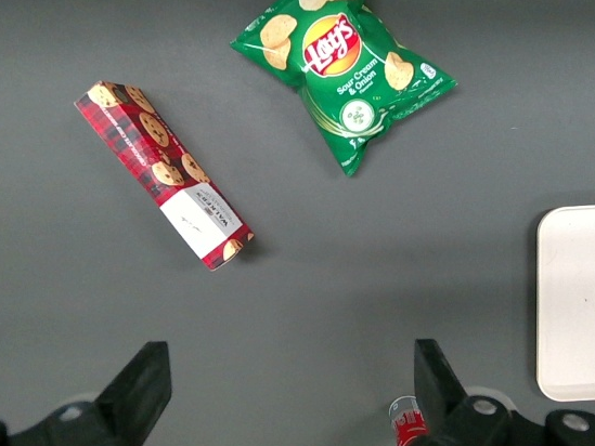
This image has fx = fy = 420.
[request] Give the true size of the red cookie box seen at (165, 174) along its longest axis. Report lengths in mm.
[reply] 238 mm
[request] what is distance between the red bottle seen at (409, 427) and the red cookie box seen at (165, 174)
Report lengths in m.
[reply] 0.422 m
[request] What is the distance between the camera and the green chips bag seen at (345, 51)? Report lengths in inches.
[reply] 17.3 in
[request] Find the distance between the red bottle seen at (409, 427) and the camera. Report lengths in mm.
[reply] 520 mm
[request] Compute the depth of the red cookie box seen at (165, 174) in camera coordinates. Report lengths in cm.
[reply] 46.0 cm
